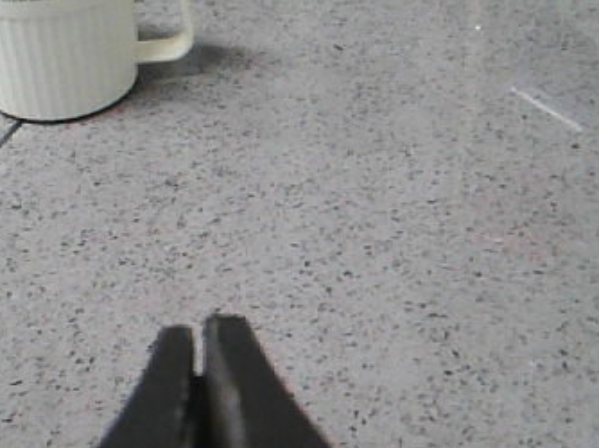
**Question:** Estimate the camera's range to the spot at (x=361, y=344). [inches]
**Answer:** About 11.7 in.

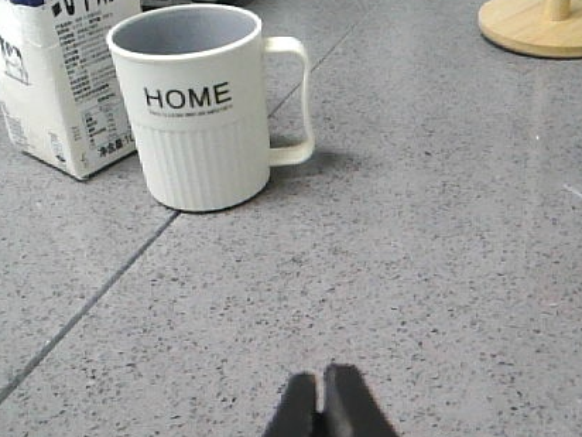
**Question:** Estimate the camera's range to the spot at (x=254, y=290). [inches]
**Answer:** About 13.6 in.

